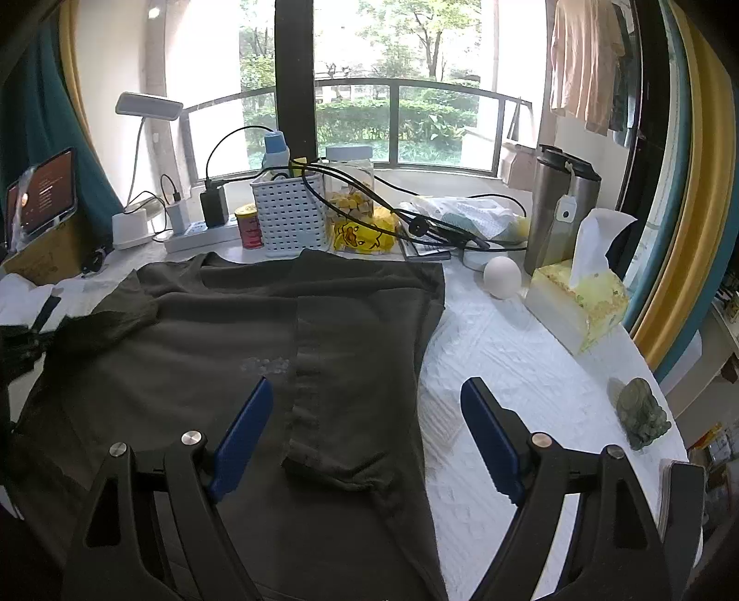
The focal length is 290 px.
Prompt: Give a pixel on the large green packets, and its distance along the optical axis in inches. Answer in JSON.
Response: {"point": null, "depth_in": null}

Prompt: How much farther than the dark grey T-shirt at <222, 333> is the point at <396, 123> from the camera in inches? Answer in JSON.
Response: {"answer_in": 51.2}

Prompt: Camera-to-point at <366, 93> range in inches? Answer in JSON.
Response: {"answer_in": 56.5}

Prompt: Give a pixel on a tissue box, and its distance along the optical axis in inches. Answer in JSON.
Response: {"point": [578, 301], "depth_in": 8.2}

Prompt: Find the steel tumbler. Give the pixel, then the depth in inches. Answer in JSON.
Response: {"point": [559, 208], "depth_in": 9.2}

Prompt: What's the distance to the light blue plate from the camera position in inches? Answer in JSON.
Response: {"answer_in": null}

